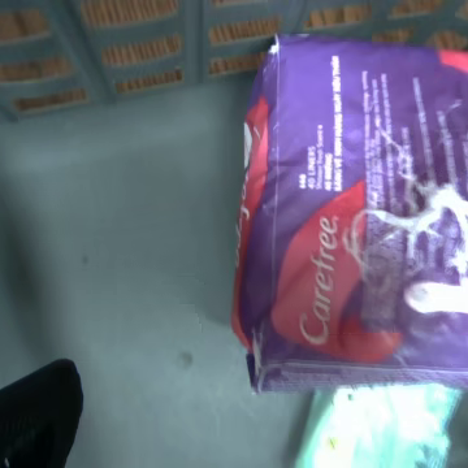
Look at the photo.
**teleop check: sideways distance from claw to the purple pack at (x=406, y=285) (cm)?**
right: 3.7cm

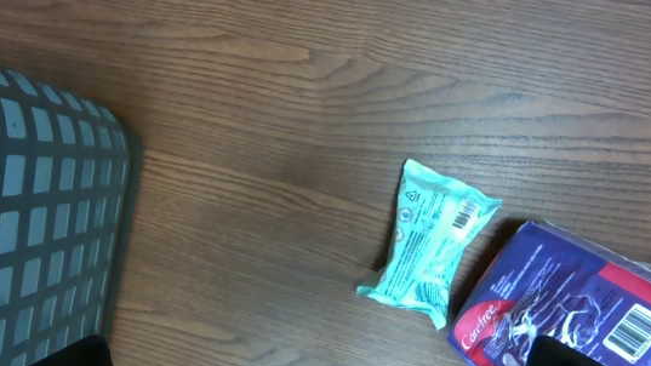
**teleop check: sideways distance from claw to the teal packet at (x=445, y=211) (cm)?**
right: 11.3cm

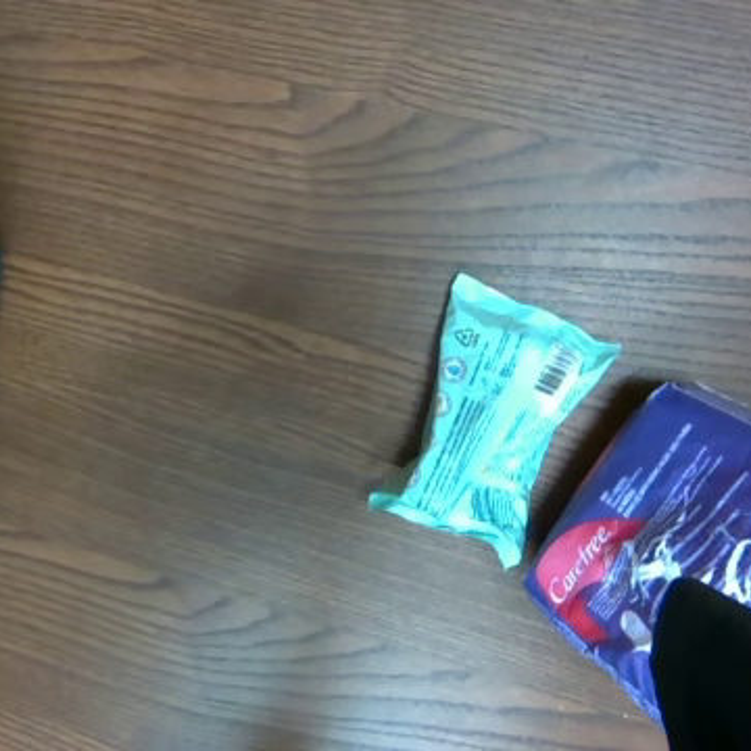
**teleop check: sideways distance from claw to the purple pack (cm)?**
right: 17.6cm

